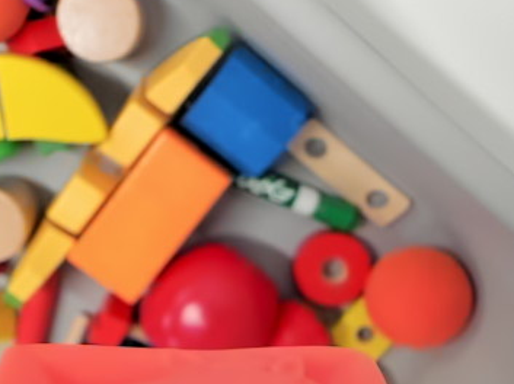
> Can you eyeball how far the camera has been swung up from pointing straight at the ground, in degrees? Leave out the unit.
12
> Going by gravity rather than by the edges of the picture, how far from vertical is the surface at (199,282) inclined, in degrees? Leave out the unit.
46
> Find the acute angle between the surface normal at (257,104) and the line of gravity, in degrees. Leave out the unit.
14
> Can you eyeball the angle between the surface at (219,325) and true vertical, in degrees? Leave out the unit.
78
